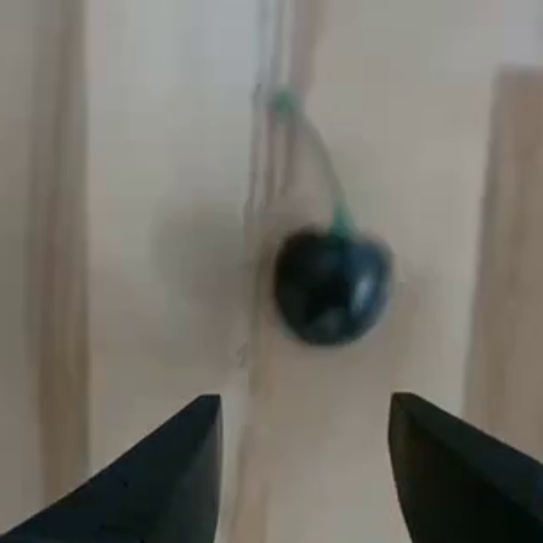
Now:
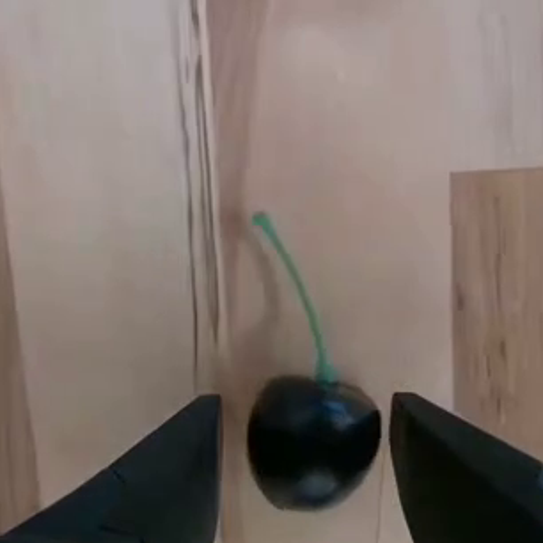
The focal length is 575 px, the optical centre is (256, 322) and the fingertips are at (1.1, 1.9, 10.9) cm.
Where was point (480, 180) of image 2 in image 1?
[524, 76]
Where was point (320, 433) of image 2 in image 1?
[342, 279]
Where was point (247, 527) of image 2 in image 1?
[271, 362]
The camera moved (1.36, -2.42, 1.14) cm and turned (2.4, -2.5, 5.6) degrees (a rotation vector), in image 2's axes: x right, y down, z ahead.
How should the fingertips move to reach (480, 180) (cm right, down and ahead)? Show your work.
In image 1: (524, 76)
Lens distortion: small
With the camera's turn undone = (524, 76) rotated by (-2.4, 2.5, -5.6) degrees = (526, 73)
Shift in y = 73 − 180 = -107 px
Pixels from centre = 73 − 322 = -249 px
Depth = (focal length × move down − pixels from centre × move ahead) / shift = (575 × (-2.42) − (-249) × 1.14) / (-107) = (-1391.5 − (-283.86)) / (-107) = -1107.64 / (-107) = 10.4 cm
Right of the camera = (x − centre x) × depth / focal length = (480 − 256) × 10.4 / 575 = 4.1 cm
Down from the camera = (y − centre y) × depth / focal length = (180 − 322) × 10.4 / 575 = -2.6 cm
From the fingertips = (right, down, depth) − fingertips = (4.1, -2.6, 10.4) − (1.1, 1.9, 10.9) = (3.0, -4.5, -0.5) cm
Between the fingers? no
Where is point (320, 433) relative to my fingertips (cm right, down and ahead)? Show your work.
In image 1: (342, 279)
Lens distortion: small
With the camera's turn undone = (342, 279) rotated by (-2.4, 2.5, -5.6) degrees = (364, 293)
Shift in y = 293 − 433 = -140 px
Pixels from centre = 293 − 322 = -29 px
Depth = (focal length × move down − pixels from centre × move ahead) / shift = (575 × (-2.42) − (-29) × 1.14) / (-140) = (-1391.5 − (-33.06)) / (-140) = -1358.44 / (-140) = 9.7 cm
Right of the camera = (x − centre x) × depth / focal length = (320 − 256) × 9.7 / 575 = 1.1 cm
Down from the camera = (y − centre y) × depth / focal length = (433 − 322) × 9.7 / 575 = 1.9 cm
From the fingertips = (right, down, depth) − fingertips = (1.1, 1.9, 9.7) − (1.1, 1.9, 10.9) = (0.0, 0.0, -1.2) cm
Between the fingers? yes
